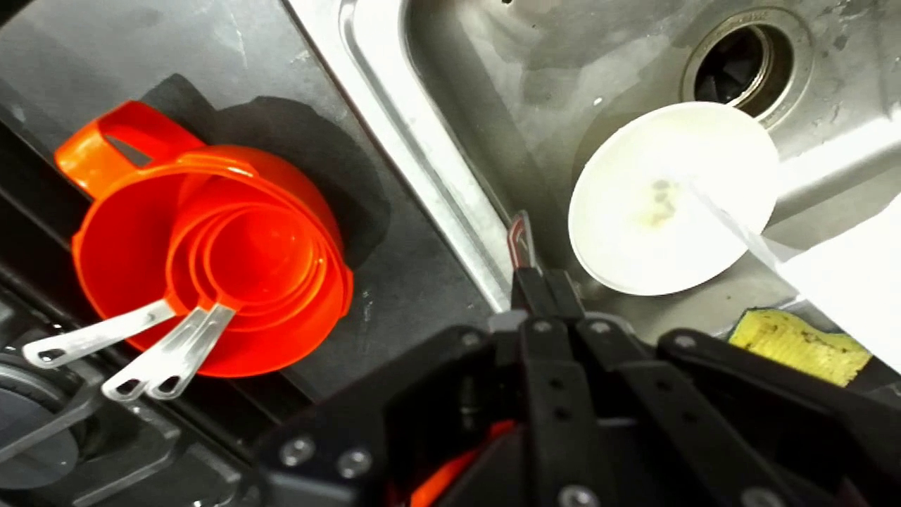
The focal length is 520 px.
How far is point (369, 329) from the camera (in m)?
0.42
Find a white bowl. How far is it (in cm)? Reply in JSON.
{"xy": [662, 212], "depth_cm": 47.1}
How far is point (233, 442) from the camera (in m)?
0.37
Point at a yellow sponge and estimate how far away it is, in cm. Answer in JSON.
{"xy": [802, 345], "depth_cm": 40.7}
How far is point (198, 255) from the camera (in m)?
0.29
